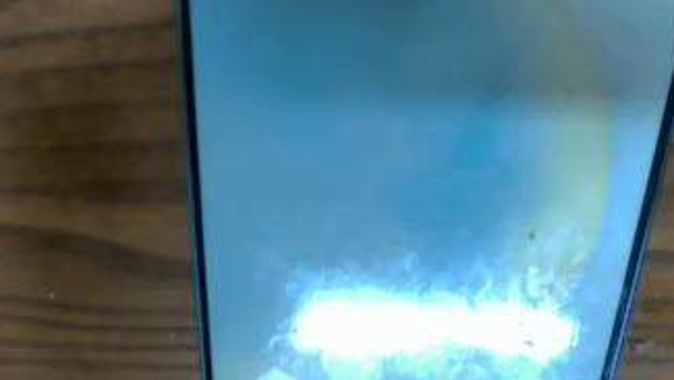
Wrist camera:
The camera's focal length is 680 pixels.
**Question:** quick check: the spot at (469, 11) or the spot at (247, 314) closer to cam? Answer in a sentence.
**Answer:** The nearer one is the spot at (469, 11).

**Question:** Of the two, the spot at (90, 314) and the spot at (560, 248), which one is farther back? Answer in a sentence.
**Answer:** The farther one is the spot at (90, 314).

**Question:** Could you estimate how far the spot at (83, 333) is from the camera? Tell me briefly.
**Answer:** About 0.135 m from the camera.

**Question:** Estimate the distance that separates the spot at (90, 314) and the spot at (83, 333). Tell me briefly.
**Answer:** Roughly 0.005 m in a straight line.

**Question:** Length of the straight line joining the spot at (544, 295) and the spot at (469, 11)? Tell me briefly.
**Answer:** Somewhere around 0.050 m.

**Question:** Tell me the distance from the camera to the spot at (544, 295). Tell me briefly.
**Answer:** Around 0.113 m.

